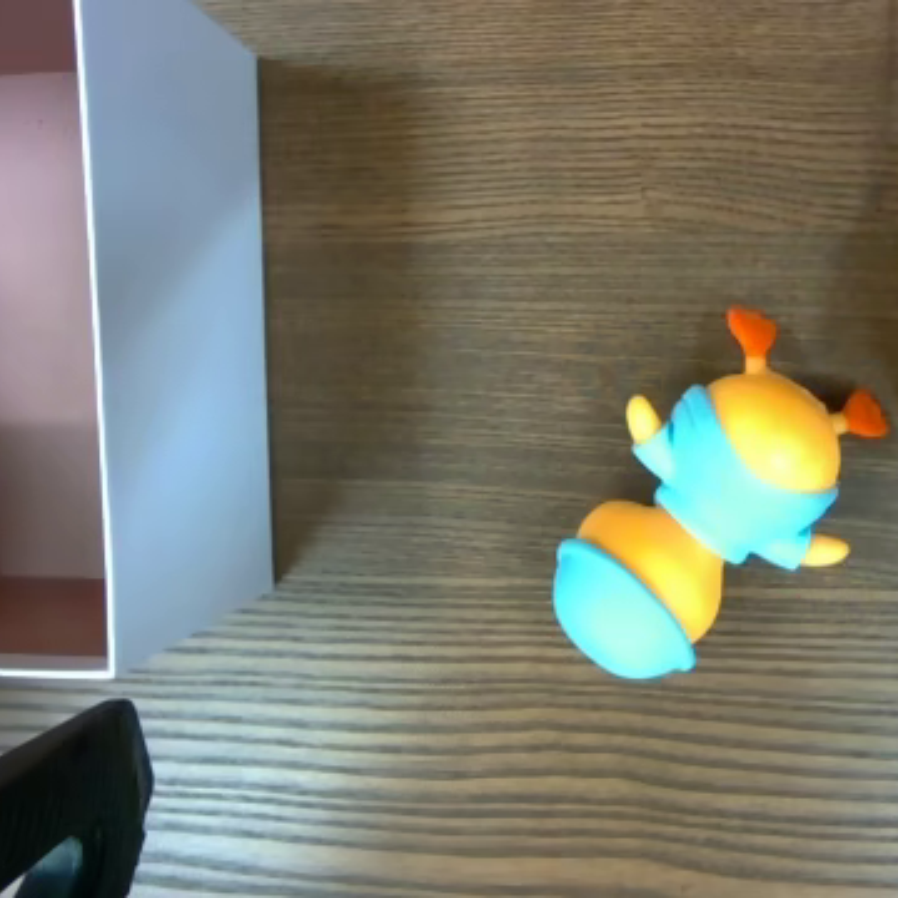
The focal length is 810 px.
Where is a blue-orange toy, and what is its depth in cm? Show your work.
Position in the image: (742, 457)
Opposite edges: (566, 633), (822, 403)
Apparent size = sqrt((822 - 566)**2 + (633 - 403)**2) = 344 px
Real size ~ 10.2 cm
Depth = focal length * real size / apparent size = 810 * 10.2 / 344 = 24.0 cm
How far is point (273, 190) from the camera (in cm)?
28.4
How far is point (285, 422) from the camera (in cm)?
29.1
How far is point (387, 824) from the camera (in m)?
0.299
